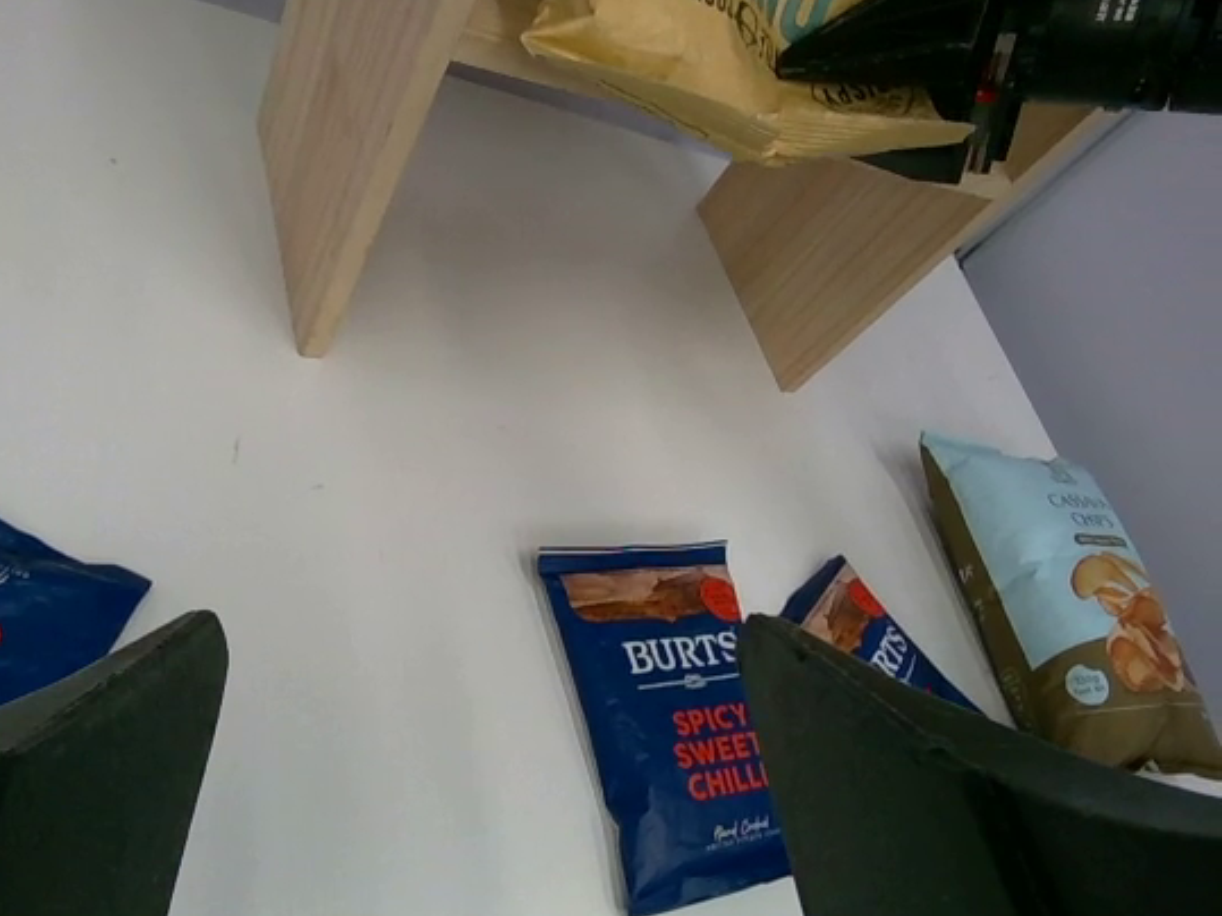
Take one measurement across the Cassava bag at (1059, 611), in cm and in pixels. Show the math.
True span ≈ 13.2 cm
Edges: (982, 643), (1148, 575)
Span in the image = √((1148 − 982)² + (643 − 575)²) = 179 px
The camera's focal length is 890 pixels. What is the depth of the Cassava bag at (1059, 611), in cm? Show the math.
Distance from the camera = focal length × true span ÷ span in the image = 890 × 13.2 ÷ 179 = 65.6 cm
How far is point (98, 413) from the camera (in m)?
0.440
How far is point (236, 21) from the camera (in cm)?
63.1
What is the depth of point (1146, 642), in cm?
60.3
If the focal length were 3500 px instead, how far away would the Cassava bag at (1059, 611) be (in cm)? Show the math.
Distance from the camera = focal length × true span ÷ span in the image = 3500 × 13.2 ÷ 179 = 258.1 cm
